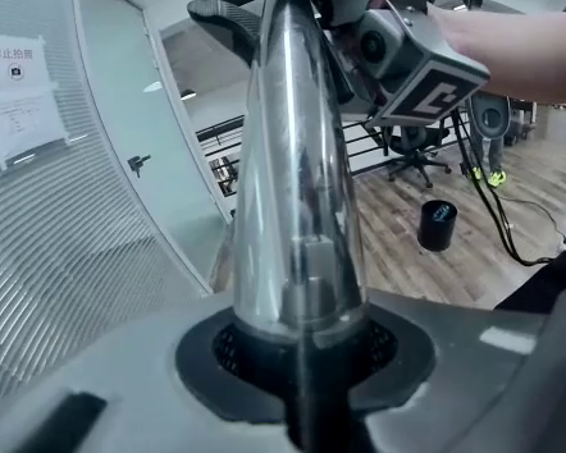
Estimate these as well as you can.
**Question:** Guess how far the spot at pixel (x=213, y=283) is from the lens.
**Answer:** 1.39 meters

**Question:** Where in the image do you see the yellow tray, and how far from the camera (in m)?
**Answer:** not in the image

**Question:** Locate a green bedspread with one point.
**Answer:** green bedspread not found

